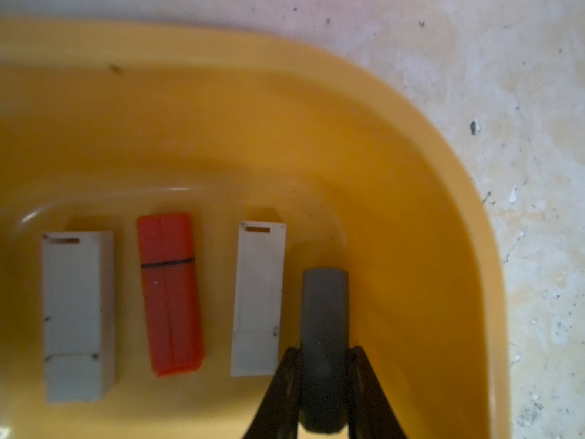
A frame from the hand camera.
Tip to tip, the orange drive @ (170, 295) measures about 5.5 cm.
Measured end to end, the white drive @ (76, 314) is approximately 5.5 cm.
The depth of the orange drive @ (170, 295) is 9.1 cm.
